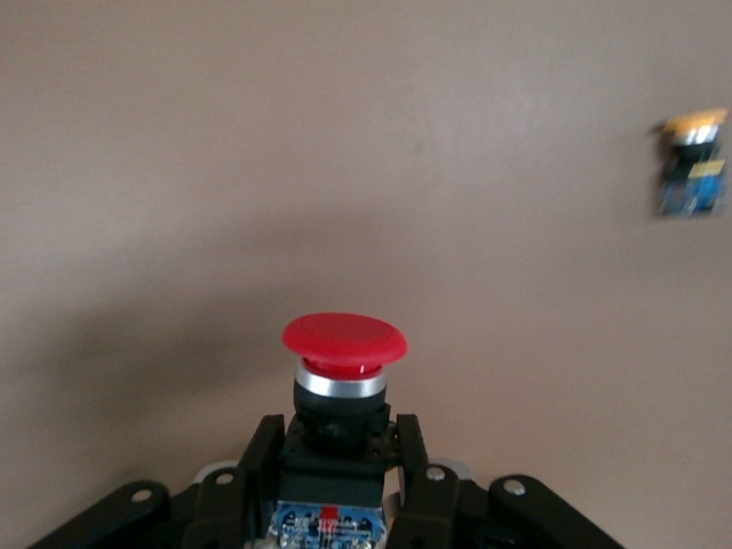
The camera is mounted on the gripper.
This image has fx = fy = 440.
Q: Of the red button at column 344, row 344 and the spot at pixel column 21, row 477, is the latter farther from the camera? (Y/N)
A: Y
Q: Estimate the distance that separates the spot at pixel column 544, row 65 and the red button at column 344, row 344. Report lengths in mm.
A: 331 millimetres
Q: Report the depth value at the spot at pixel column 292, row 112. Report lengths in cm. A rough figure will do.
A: 37 centimetres
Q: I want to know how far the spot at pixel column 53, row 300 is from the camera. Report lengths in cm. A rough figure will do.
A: 40 centimetres
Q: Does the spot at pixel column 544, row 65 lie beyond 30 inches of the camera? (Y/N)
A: N
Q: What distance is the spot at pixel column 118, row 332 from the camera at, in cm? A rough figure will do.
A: 41 centimetres
